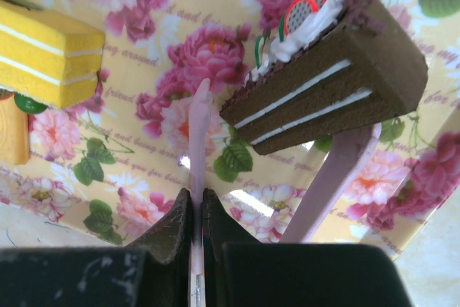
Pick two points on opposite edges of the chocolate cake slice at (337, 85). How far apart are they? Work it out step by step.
Real size: about 6.1 cm
Opposite edges: (266, 153), (400, 27)
Size in pixels = sqrt((400 - 266)^2 + (153 - 27)^2) = 184 px
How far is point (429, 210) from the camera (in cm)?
11.9
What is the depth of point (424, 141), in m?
0.120
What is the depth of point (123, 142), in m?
0.151
